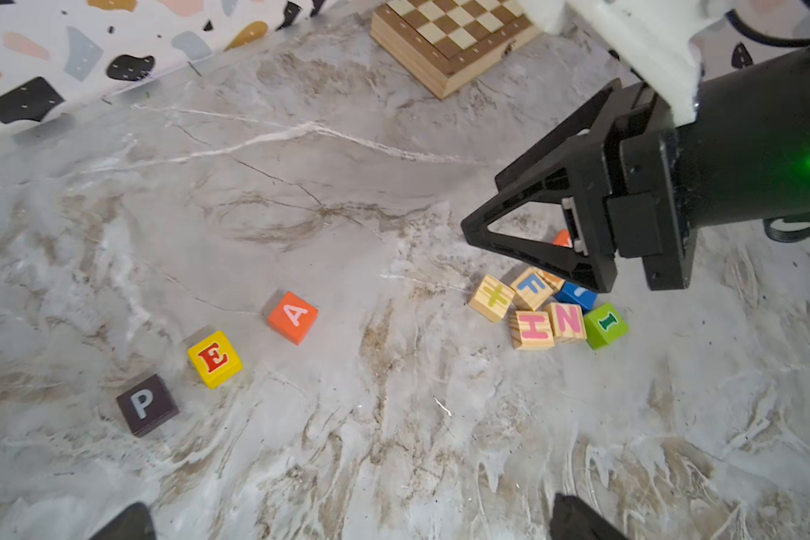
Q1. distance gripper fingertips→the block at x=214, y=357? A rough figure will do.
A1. Right now, the block at x=214, y=357 is 9 inches from the gripper tips.

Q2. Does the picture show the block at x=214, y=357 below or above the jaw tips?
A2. The block at x=214, y=357 appears above the jaw tips in the picture.

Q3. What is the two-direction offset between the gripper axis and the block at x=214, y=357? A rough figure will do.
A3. The in-plane displacement from the gripper axis to the block at x=214, y=357 amounts to 4 inches left and 3 inches down.

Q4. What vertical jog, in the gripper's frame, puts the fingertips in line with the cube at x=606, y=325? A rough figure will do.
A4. The up/down move of the end effector in its own frame that lines it up with the cube at x=606, y=325 is 4 inches down.

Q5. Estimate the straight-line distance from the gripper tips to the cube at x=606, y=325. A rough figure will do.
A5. The straight-line distance between the gripper tips and the cube at x=606, y=325 is 13 inches.

